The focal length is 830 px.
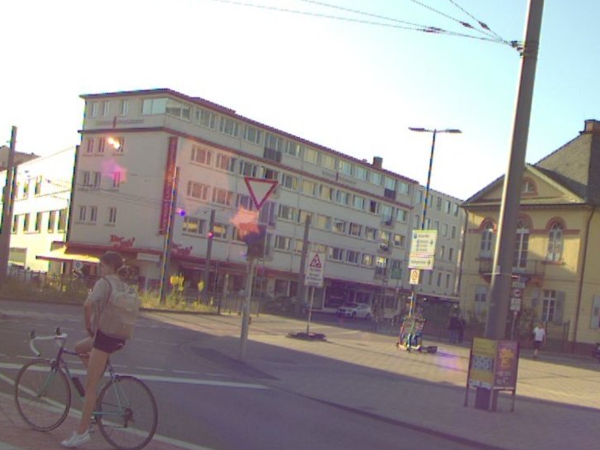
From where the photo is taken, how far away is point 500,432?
39.7 feet

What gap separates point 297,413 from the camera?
11867 mm

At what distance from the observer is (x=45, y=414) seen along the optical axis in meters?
7.83

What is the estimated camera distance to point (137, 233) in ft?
218

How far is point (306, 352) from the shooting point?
977 inches

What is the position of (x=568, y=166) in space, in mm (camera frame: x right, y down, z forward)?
(17984, -3689, 55676)

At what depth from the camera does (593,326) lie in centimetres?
5050

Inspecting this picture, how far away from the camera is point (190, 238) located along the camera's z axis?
68.8 meters

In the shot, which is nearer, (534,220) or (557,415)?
(557,415)

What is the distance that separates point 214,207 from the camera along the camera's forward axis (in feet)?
233

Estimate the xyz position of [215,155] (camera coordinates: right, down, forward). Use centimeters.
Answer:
(-712, -562, 7097)

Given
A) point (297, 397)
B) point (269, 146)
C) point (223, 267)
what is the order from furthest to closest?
point (269, 146), point (223, 267), point (297, 397)

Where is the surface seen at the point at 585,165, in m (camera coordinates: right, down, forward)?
(18.73, -3.69, 54.57)

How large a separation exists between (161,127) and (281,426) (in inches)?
2277

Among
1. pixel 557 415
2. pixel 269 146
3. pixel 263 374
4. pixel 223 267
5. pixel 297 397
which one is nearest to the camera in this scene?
pixel 297 397

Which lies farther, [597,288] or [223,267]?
[223,267]

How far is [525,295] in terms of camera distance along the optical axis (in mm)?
53117

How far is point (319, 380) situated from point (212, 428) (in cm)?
789

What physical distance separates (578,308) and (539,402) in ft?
114

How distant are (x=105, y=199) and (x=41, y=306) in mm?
41367

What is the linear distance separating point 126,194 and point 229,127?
11.0 meters

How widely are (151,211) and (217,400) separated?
54.9 metres

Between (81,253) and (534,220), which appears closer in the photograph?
(534,220)
